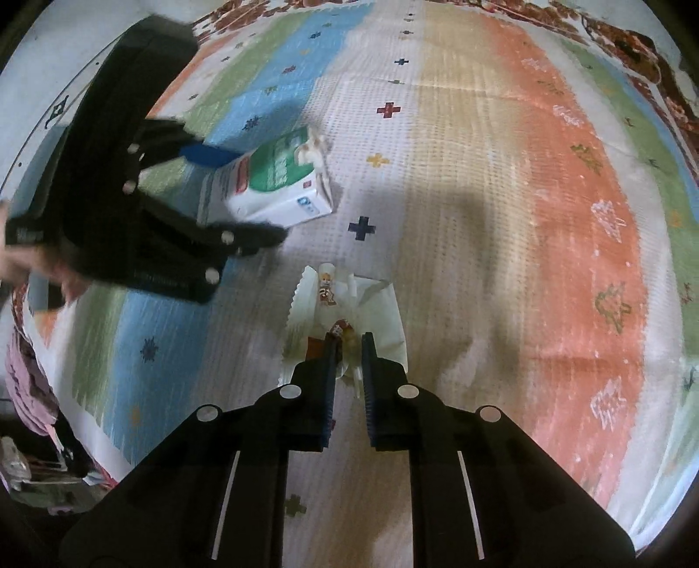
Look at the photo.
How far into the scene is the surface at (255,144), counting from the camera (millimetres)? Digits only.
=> 218
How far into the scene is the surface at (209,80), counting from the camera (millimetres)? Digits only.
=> 325
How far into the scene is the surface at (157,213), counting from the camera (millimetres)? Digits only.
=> 105
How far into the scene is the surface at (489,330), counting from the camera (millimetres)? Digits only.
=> 130
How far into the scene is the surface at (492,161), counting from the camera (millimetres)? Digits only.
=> 165
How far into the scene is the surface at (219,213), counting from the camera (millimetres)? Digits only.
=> 164
